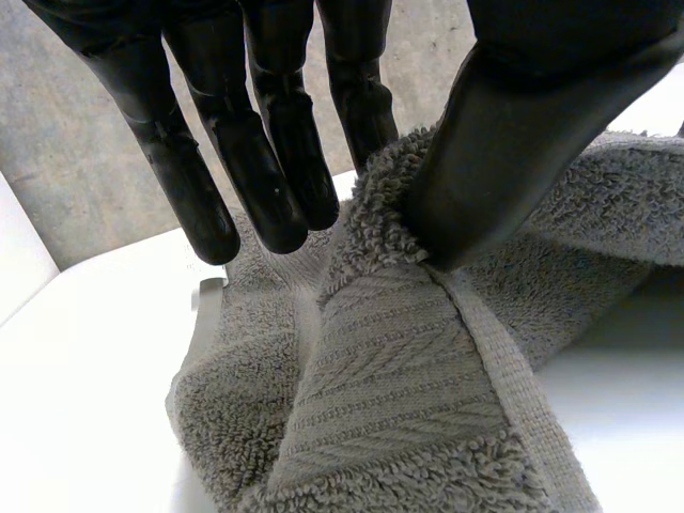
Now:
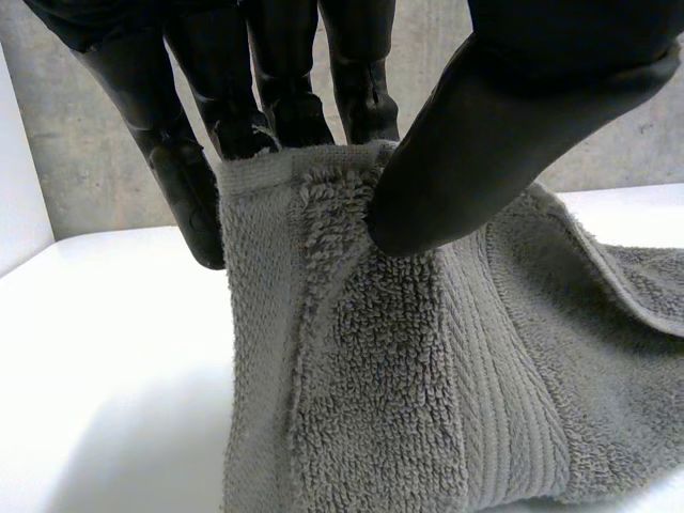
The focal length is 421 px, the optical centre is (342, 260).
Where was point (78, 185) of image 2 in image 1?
[67, 216]
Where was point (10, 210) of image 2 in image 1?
[10, 252]
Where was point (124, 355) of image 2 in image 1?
[130, 354]
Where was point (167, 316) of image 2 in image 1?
[163, 314]
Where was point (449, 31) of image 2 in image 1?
out of view
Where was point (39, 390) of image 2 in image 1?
[63, 397]
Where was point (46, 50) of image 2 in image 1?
[3, 98]
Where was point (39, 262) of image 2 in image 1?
[48, 294]
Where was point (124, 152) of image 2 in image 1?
[100, 176]
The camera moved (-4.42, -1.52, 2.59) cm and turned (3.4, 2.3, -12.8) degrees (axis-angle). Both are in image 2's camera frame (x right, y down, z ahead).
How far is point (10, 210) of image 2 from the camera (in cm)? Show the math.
Match in image 1: (10, 252)
Lens distortion: small
Without the rotation = (10, 252) rotated by (-3.4, -2.3, 12.8) degrees = (-9, 200)
Parallax in x = -9 - 10 = -19 px
Pixels from centre = -9 - 342 = -351 px
Depth = (focal length · move right - pixels from centre · move ahead) / parallax = (421 · (-4.42) - (-351) · 2.59) / (-19) = (-1860.82 - (-909.09)) / (-19) = -951.73 / (-19) = 50.1 cm
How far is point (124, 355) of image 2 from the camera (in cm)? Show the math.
Match in image 1: (130, 354)
Lens distortion: small
Without the rotation = (130, 354) rotated by (-3.4, -2.3, 12.8) degrees = (87, 330)
Parallax in x = 87 - 124 = -37 px
Pixels from centre = 87 - 342 = -255 px
Depth = (focal length · move right - pixels from centre · move ahead) / parallax = (421 · (-4.42) - (-255) · 2.59) / (-37) = (-1860.82 - (-660.45)) / (-37) = -1200.37 / (-37) = 32.4 cm
